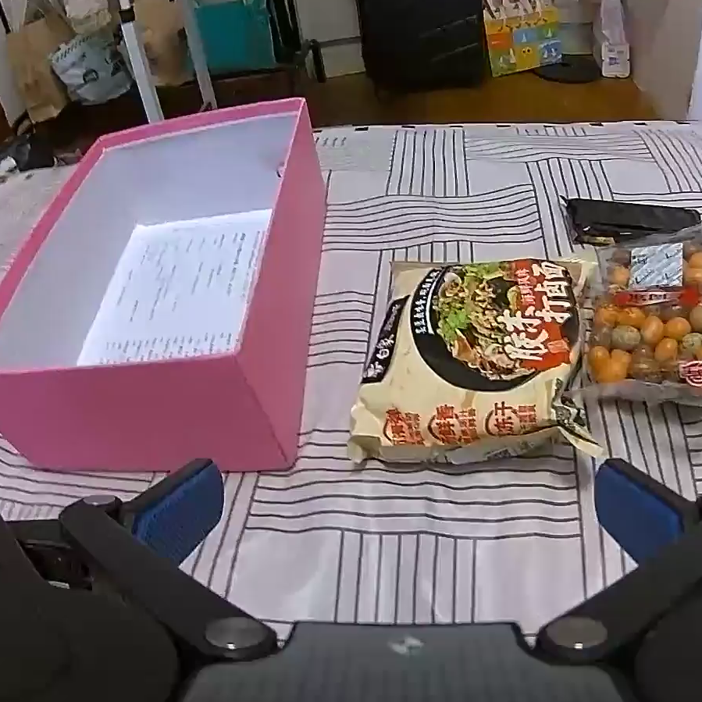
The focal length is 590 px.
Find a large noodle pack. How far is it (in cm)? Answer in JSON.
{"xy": [475, 358], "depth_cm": 34.0}
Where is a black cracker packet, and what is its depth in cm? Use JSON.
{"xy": [600, 224], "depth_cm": 45.9}
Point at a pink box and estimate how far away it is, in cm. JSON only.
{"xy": [223, 407], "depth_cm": 29.1}
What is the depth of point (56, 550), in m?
0.081
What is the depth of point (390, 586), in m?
0.287
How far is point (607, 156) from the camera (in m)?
0.556
